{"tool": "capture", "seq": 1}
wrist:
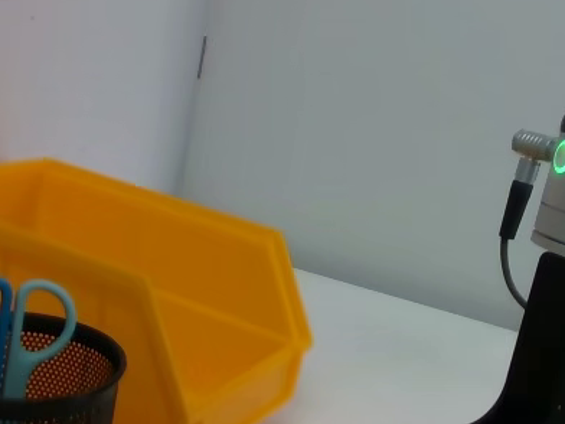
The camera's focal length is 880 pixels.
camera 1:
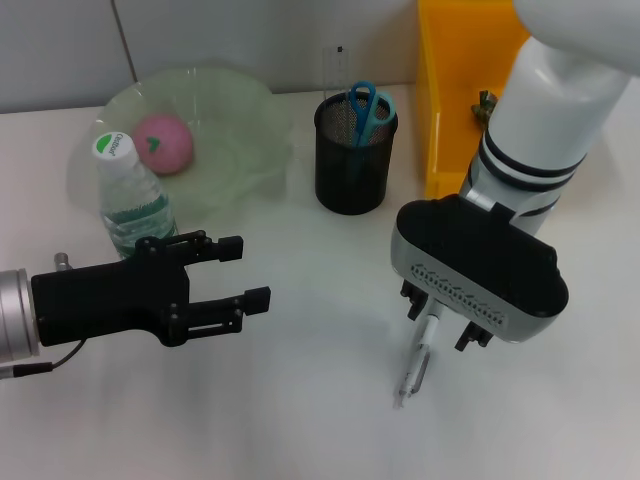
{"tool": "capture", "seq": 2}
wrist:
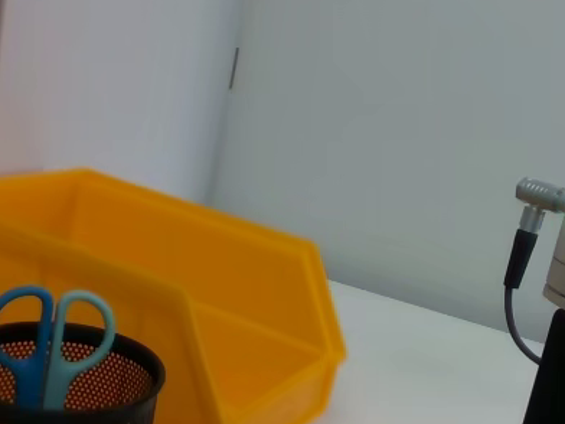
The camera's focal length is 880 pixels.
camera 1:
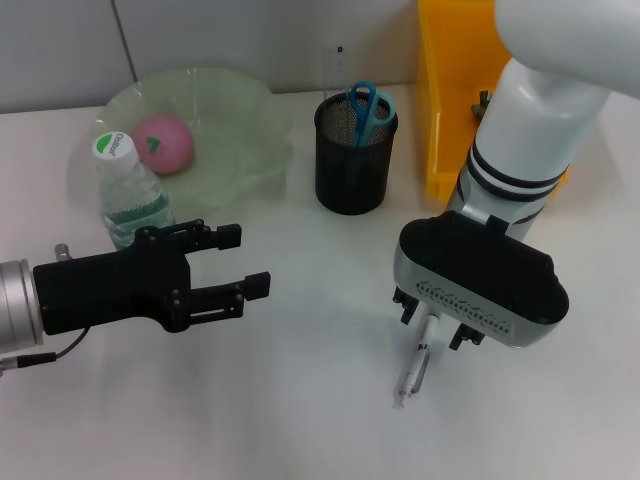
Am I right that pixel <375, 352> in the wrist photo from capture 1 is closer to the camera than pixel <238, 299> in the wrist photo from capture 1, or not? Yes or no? no
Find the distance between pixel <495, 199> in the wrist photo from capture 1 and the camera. 834 mm
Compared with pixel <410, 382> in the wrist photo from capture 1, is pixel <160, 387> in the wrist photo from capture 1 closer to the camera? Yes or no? yes
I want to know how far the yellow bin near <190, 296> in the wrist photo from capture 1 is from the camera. 553 mm
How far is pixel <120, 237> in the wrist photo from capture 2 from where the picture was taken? 586 mm
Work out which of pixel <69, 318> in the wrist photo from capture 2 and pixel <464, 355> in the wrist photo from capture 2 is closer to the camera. pixel <69, 318> in the wrist photo from capture 2
